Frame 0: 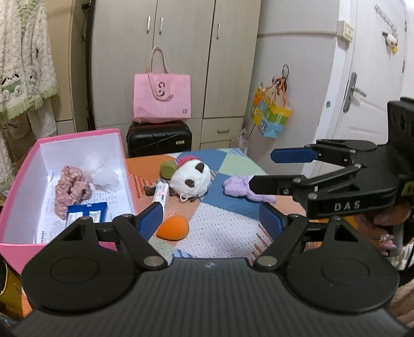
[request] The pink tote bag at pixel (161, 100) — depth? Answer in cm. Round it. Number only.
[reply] 98
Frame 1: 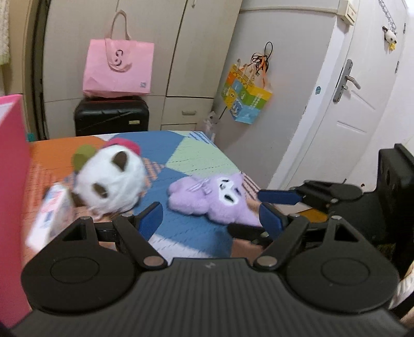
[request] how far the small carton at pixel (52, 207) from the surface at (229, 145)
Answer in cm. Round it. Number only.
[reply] 108
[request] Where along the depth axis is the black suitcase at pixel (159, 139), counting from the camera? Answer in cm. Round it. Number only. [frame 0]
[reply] 98
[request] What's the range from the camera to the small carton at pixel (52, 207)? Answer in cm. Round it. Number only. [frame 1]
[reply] 13
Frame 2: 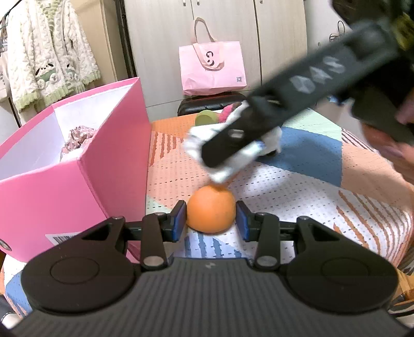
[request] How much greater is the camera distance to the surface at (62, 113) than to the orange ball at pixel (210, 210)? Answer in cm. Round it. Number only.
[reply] 16
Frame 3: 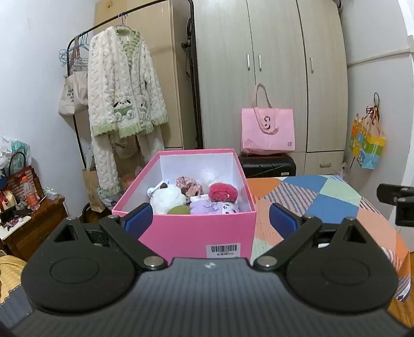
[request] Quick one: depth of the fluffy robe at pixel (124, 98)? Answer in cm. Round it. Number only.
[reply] 91
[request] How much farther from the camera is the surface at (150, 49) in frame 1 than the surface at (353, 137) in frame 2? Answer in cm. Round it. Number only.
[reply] 49
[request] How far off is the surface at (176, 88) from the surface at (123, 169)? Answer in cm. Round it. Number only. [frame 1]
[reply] 98
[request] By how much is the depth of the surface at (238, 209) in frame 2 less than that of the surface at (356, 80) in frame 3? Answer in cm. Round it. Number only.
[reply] 80
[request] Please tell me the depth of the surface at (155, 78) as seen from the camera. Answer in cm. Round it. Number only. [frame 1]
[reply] 95
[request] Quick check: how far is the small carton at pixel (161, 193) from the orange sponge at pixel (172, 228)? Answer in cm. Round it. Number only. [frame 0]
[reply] 7
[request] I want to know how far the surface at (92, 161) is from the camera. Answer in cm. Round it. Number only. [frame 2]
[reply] 10
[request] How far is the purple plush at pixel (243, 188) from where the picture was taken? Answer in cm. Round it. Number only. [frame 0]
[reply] 40
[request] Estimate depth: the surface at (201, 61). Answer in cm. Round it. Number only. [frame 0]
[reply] 107
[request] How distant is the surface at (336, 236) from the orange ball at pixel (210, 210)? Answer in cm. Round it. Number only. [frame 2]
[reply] 9
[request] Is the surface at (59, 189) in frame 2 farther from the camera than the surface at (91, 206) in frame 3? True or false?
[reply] False.
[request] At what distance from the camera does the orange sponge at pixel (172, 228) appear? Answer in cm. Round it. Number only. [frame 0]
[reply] 29
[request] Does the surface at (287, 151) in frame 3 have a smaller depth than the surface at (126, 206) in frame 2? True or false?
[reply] False.
